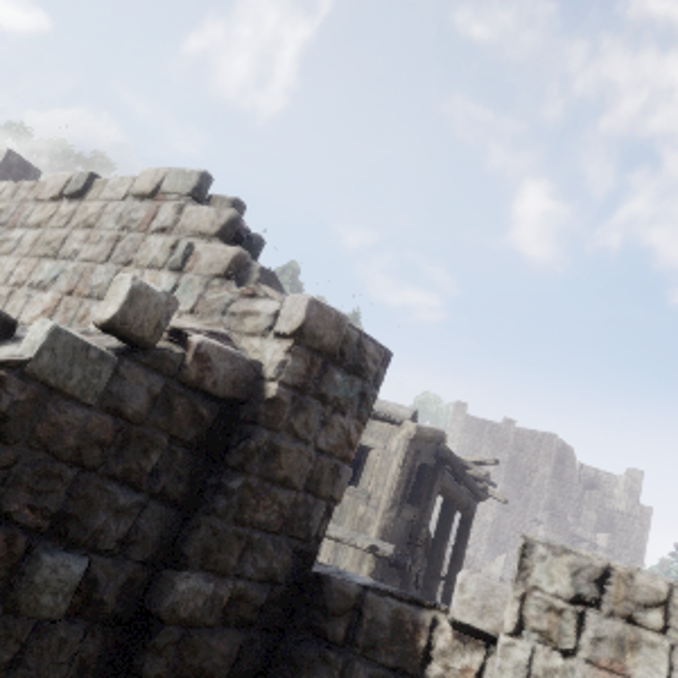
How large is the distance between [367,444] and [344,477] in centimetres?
1035

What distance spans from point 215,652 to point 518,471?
6702 centimetres

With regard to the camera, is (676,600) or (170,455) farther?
(170,455)

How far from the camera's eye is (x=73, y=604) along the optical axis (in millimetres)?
5284

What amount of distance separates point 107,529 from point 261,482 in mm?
1132

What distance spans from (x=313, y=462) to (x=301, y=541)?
25.6 inches

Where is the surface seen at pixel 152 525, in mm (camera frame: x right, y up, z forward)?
(-1272, -1295, 5648)

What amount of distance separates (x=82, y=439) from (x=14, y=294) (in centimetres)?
481

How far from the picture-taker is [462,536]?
72.4 feet

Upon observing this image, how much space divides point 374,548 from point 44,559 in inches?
454

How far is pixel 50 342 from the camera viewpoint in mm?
4870

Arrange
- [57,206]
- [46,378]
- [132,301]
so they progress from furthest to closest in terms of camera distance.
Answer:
1. [57,206]
2. [132,301]
3. [46,378]

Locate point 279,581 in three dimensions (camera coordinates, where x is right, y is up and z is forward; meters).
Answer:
(-0.42, -1.92, 6.27)

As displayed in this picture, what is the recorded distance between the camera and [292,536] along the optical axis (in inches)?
249

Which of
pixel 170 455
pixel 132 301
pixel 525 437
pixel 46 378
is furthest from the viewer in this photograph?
pixel 525 437

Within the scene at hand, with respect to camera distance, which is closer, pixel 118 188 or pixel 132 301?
pixel 132 301

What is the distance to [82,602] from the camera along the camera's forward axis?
5330mm

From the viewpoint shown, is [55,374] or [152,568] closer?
[55,374]

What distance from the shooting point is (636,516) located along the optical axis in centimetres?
6731

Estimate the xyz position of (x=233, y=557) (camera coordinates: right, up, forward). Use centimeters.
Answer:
(-73, -160, 586)

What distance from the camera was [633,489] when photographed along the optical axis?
72243 millimetres

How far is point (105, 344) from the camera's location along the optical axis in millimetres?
5414

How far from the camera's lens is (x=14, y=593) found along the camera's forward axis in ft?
16.3
